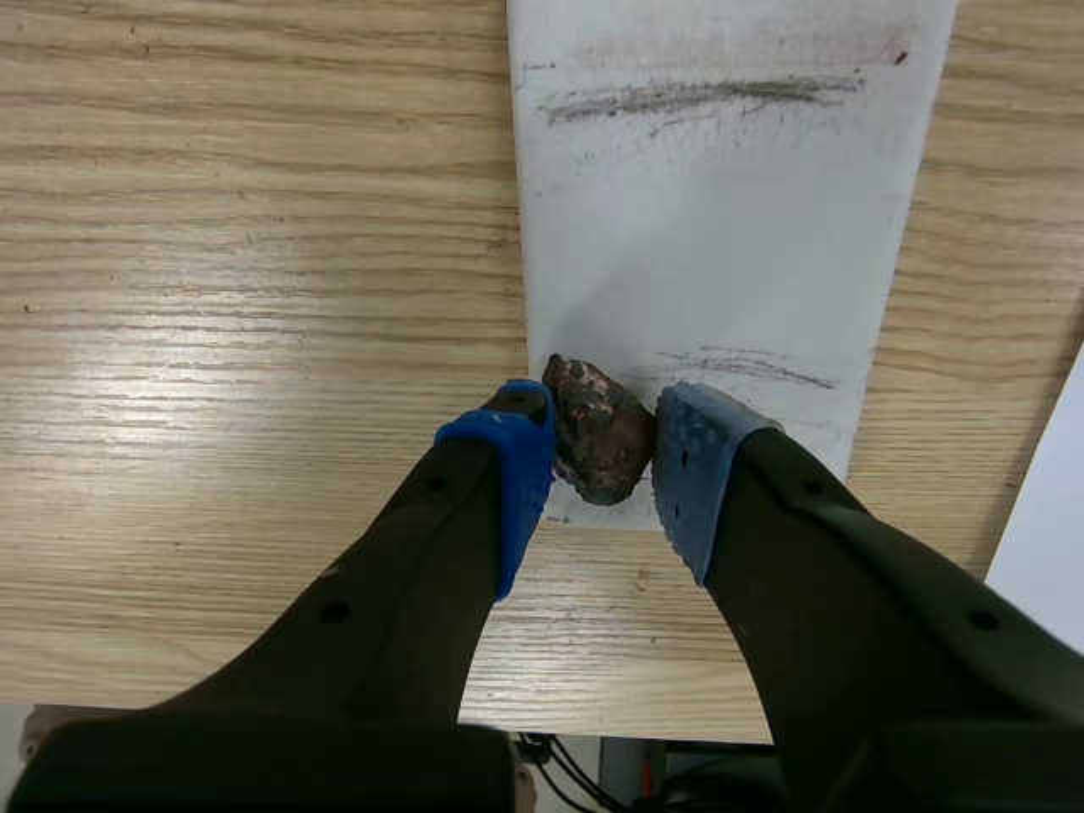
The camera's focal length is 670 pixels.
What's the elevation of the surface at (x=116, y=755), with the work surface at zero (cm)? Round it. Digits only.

9

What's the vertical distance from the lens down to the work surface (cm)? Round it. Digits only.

12

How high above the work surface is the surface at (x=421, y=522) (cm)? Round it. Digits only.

5

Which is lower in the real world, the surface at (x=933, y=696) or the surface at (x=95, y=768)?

surface at (x=933, y=696)

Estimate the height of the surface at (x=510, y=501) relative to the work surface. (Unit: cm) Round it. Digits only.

3

